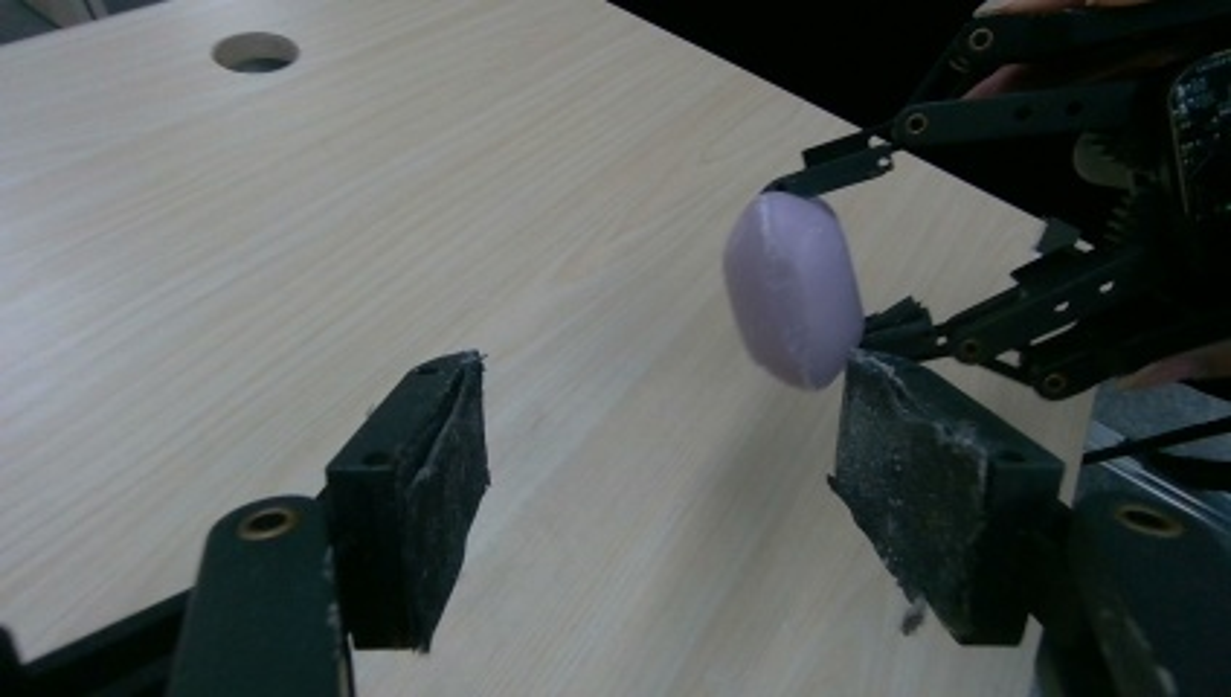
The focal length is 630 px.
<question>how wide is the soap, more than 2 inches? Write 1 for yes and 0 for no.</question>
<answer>0</answer>
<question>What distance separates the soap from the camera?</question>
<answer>6.1 inches.</answer>
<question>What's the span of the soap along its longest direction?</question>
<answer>I'd guess 2.0 inches.</answer>
